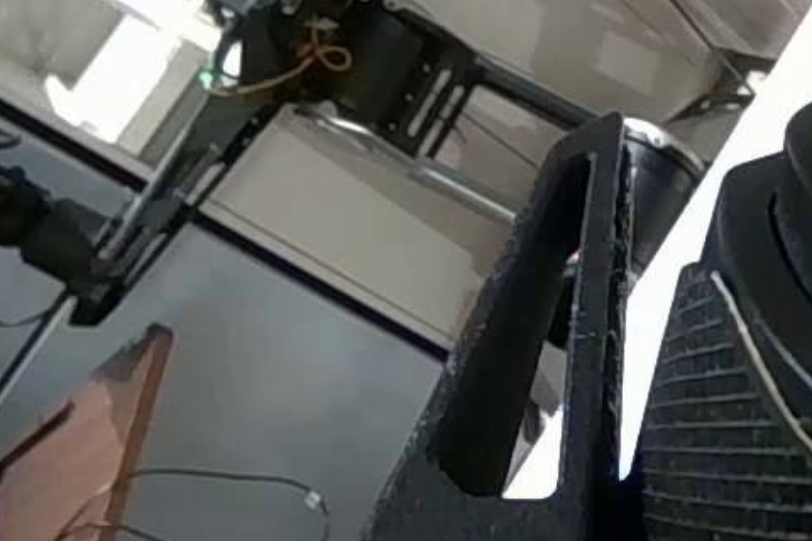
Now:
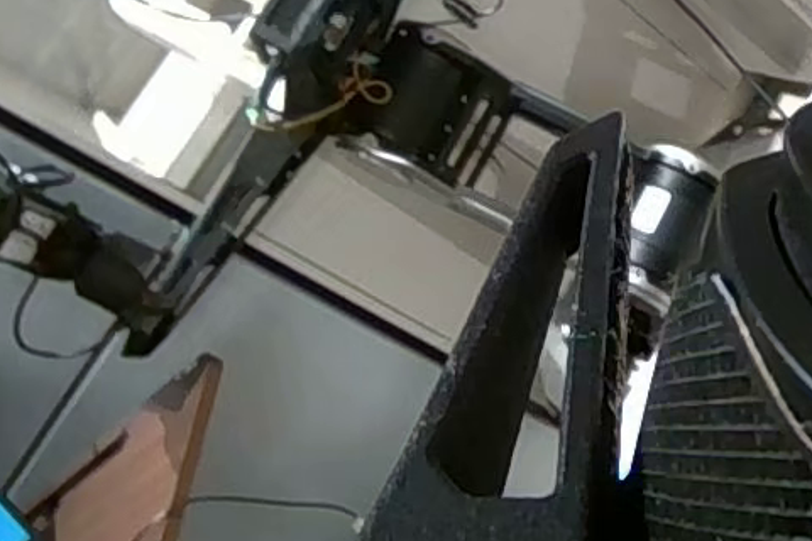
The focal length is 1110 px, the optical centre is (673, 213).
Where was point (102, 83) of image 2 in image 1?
[55, 47]
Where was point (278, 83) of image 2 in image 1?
[233, 47]
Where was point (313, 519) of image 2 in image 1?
[266, 494]
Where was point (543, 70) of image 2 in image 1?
[509, 40]
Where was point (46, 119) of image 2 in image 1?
out of view
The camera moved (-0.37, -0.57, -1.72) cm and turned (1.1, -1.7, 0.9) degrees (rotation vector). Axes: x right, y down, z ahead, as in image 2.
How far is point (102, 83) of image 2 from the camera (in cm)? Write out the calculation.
Match in image 1: (55, 47)
Lens distortion: small
With the camera's turn undone = (55, 47) rotated by (-1.1, 1.7, -0.9) degrees = (97, 80)
Shift in x = 97 - 102 = -5 px, too small to triangulate
Depth by eye ≈ 185.4 cm
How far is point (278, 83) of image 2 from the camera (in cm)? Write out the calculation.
Match in image 1: (233, 47)
Lens distortion: small
With the camera's turn undone = (233, 47) rotated by (-1.1, 1.7, -0.9) degrees = (269, 77)
Shift in x = 269 - 278 = -9 px, too small to triangulate
Depth by eye ≈ 123.2 cm
